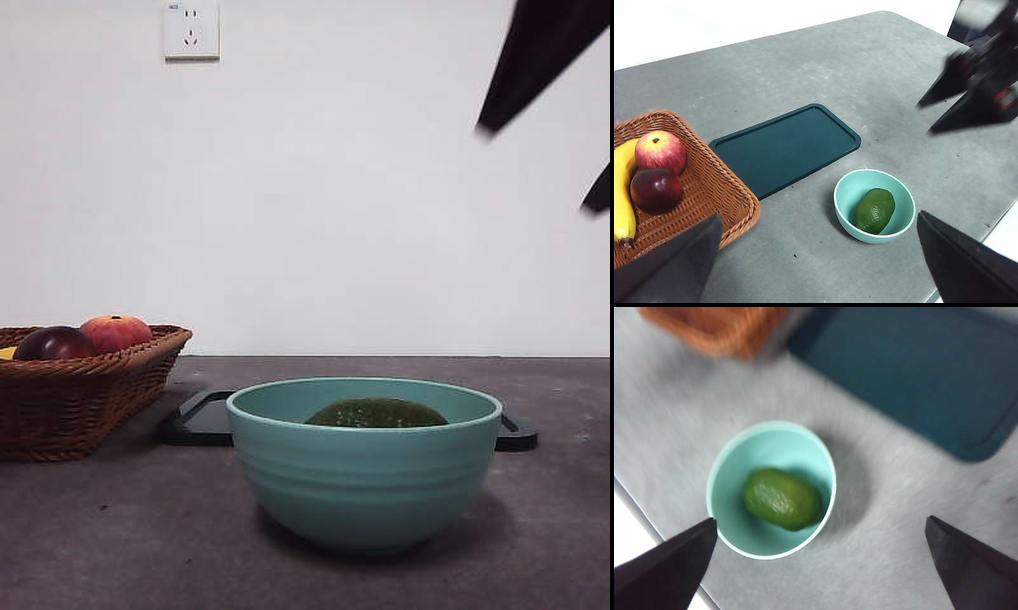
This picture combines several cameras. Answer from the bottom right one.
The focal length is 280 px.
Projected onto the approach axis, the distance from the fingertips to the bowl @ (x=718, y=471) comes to five inches.
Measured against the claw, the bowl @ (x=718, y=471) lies left.
